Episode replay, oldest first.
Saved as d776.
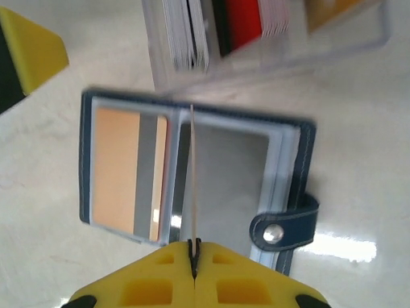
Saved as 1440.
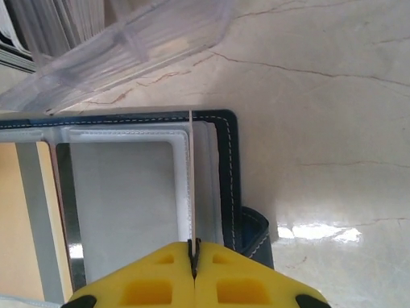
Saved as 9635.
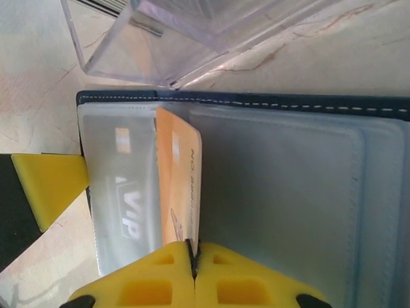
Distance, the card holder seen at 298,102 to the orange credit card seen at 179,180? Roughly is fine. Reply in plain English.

Measured in 3D, the distance from the card holder seen at 298,102 to the orange credit card seen at 179,180 is 4 cm.

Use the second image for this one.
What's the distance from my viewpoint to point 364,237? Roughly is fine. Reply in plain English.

The scene depth at point 364,237 is 13 cm.

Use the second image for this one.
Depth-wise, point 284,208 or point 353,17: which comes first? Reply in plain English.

Looking at point 284,208 and point 353,17, what sits nearer the lens is point 353,17.

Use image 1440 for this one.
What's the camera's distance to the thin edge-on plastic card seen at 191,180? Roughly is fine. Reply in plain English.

The thin edge-on plastic card seen at 191,180 has a depth from the camera of 13 cm.

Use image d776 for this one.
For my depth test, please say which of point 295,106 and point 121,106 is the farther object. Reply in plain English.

Out of point 295,106 and point 121,106, the one further from the camera is point 121,106.

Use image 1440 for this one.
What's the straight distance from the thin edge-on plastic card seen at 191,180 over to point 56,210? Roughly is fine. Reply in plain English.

The vector from the thin edge-on plastic card seen at 191,180 to point 56,210 has a length of 7 cm.

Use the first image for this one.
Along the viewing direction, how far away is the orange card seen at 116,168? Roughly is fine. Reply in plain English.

Seen from the camera, the orange card seen at 116,168 lies at a depth of 22 cm.

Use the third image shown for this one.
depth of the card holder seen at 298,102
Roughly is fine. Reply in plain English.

Measured from the camera, the card holder seen at 298,102 is 9 cm away.

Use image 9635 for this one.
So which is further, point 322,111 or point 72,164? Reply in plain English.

From the camera's viewpoint, the farther of point 322,111 and point 72,164 is point 72,164.

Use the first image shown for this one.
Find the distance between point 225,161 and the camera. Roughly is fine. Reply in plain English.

From where the picture was taken, point 225,161 is about 19 cm away.

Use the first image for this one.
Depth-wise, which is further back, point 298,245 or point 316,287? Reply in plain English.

Of point 298,245 and point 316,287, the more remote from the camera is point 316,287.

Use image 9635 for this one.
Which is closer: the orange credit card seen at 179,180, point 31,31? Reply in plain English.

Of the orange credit card seen at 179,180 and point 31,31, the lower depth value goes to the orange credit card seen at 179,180.

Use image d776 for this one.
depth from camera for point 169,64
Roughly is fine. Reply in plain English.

The photo places point 169,64 at a depth of 20 cm.

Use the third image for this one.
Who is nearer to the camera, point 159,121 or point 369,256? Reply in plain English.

Comparing point 159,121 with point 369,256, the nearer to the camera is point 369,256.

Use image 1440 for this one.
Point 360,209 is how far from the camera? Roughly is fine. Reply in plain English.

In camera coordinates, point 360,209 has a depth of 12 cm.

